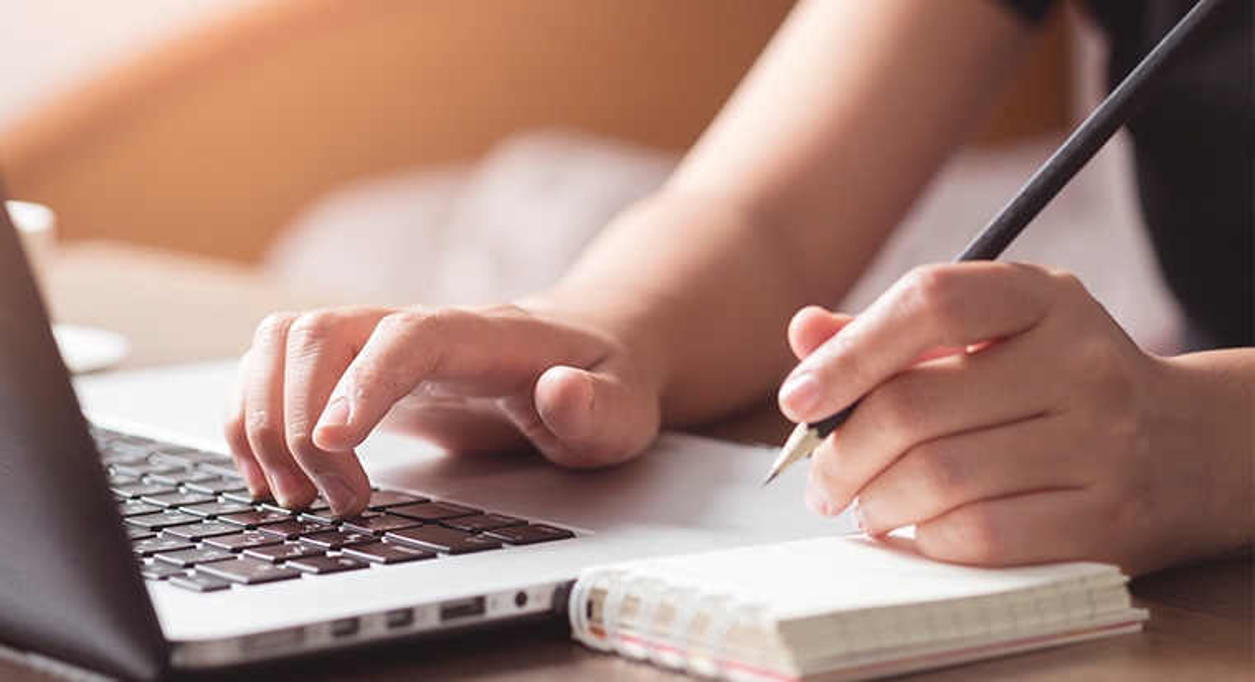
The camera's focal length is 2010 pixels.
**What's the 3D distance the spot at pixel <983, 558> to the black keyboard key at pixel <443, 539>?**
about 5.1 inches

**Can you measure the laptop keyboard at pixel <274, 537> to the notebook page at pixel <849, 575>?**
about 5.6 inches

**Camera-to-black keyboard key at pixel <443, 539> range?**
about 19.1 inches

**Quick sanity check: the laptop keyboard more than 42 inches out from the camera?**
no

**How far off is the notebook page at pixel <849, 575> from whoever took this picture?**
about 17.3 inches

